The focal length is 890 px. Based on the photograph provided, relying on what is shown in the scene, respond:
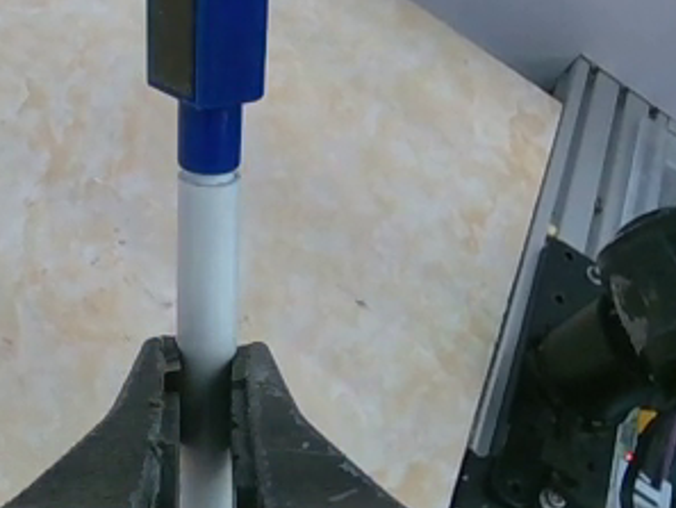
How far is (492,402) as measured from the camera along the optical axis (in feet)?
1.702

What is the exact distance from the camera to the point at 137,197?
47.2 centimetres

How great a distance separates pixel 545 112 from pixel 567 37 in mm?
76

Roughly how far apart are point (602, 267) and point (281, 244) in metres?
0.168

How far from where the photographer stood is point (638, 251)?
1.492ft

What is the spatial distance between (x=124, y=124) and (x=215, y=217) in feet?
1.286

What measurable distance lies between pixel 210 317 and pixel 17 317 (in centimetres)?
30.5

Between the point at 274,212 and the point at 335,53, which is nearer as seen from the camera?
the point at 274,212

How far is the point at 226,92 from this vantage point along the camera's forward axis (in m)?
0.113

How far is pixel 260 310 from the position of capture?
18.69 inches

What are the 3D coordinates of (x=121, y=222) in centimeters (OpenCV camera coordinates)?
(-11.4, -1.7, 45.9)

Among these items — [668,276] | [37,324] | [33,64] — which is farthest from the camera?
[33,64]

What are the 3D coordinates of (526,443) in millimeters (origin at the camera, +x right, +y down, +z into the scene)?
(101, 104, 507)

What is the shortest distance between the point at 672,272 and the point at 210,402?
0.372m

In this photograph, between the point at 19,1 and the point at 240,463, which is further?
the point at 19,1

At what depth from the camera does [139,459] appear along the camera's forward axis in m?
0.092

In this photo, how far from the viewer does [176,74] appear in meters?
0.112

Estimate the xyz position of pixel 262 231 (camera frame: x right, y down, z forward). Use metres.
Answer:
(-0.043, -0.013, 0.503)

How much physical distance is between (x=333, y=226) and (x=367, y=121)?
97 millimetres

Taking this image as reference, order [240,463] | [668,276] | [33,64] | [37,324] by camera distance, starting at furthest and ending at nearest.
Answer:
[33,64] > [668,276] > [37,324] > [240,463]

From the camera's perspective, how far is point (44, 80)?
0.480 meters

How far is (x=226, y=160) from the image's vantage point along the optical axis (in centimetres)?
11.9

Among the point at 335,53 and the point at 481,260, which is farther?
the point at 335,53
